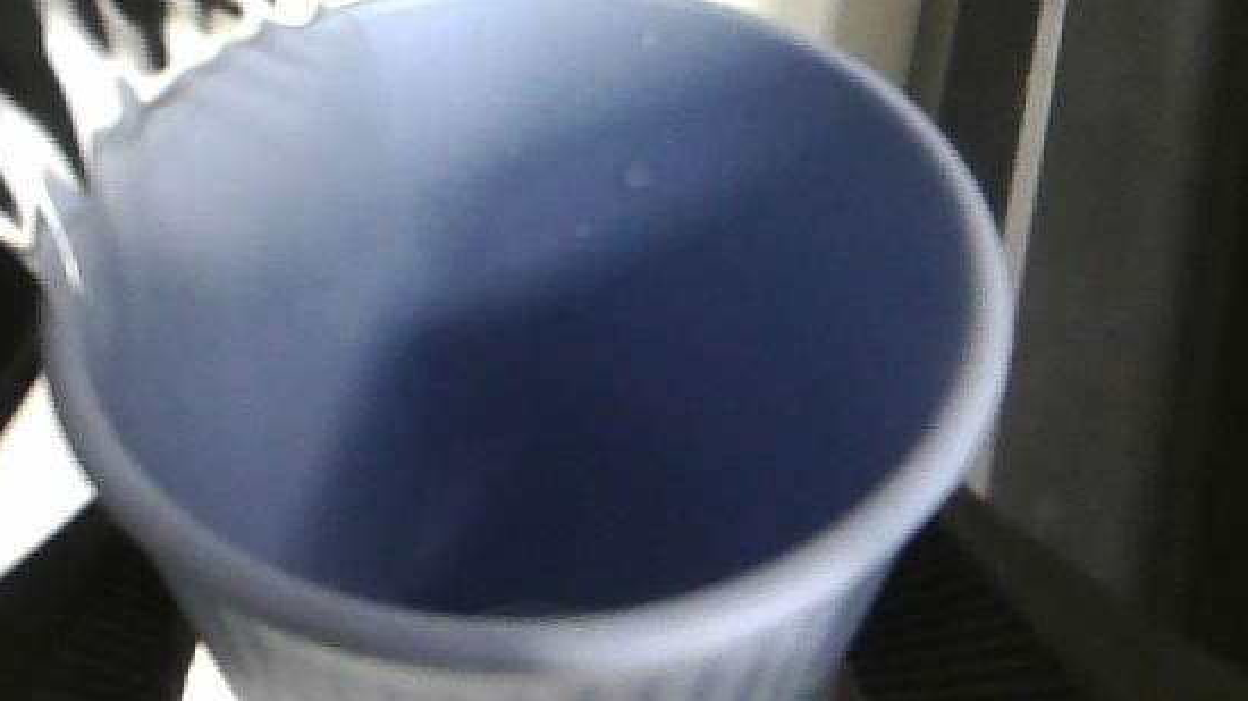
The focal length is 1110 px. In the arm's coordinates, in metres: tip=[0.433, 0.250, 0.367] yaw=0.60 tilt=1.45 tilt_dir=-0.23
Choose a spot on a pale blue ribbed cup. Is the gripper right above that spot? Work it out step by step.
Pale blue ribbed cup: at (545, 391)
Spot straight below the gripper: (264, 486)
Error right in the picture ≈ 0.021 m
Error up in the picture ≈ -0.021 m, after correcting for the viewing angle (in raw pixels, the point is above the landing spot)
Picture right, in the arm's axes = (cos(yaw), sin(yaw)) = (cos(0.60), sin(0.60)) = (0.825, 0.565)
Picture up, in the arm's axes = (-sin(yaw), cos(yaw)) = (-0.565, 0.825)
Move = error right · picture right + error up · picture up = 0.021 · (0.825, 0.565) + (-0.021) · (-0.565, 0.825) = (0.029, -0.005) m
Target = tip + move = (0.433, 0.250) + (0.029, -0.005) = (0.462, 0.245) m
Distance to move = √(0.029² + (-0.005)²) = 0.029 m
Lined up (within 0.02 m)? 0.029 ≥ 0.02, so no
